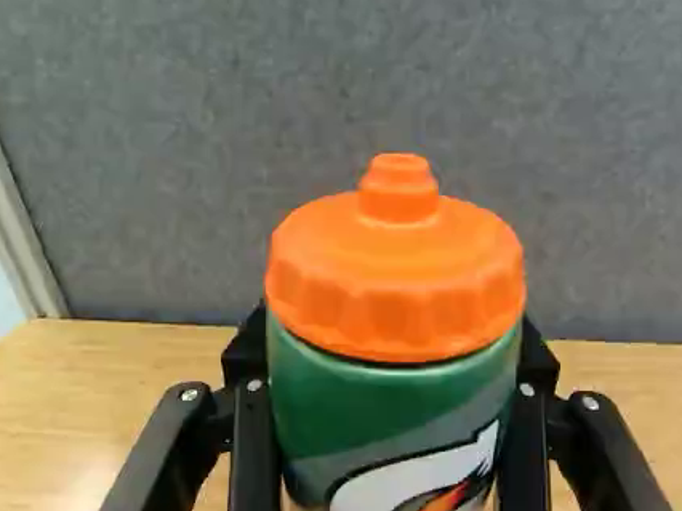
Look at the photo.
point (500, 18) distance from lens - 12 inches.
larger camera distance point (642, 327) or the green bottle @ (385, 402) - Point (642, 327).
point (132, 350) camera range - 19 inches.
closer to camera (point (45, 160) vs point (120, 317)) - Point (45, 160).
